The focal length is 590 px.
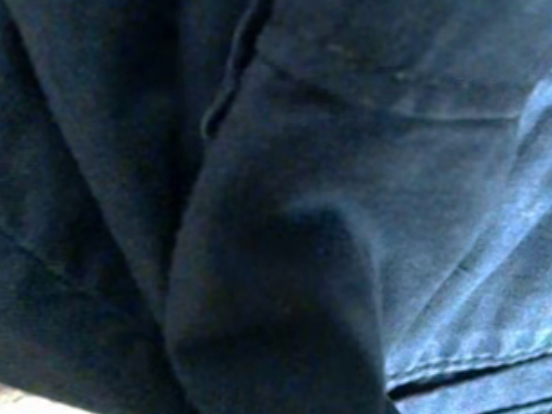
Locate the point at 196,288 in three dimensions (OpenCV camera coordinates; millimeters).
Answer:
(-11, 11, 81)

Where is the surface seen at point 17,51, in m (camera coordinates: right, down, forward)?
(-0.034, -0.020, 0.081)

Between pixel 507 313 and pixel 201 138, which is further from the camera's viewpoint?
pixel 507 313

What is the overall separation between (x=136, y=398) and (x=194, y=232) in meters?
0.03

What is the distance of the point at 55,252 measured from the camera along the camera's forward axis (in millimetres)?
87

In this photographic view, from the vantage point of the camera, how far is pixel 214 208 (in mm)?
82

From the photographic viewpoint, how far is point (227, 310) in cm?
8.0

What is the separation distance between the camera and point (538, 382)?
0.402 feet

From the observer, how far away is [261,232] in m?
0.08

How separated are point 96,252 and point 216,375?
2.6 cm

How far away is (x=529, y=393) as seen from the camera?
0.402 ft

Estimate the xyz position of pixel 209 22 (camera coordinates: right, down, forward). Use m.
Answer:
(-0.009, -0.026, 0.084)

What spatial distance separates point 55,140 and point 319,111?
37 mm

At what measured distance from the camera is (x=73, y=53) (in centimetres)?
8.0

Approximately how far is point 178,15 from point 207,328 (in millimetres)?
44

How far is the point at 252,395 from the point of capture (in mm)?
76

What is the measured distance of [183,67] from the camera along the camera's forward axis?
0.282 feet

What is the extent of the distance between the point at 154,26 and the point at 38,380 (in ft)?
0.18

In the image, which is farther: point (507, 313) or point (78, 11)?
point (507, 313)
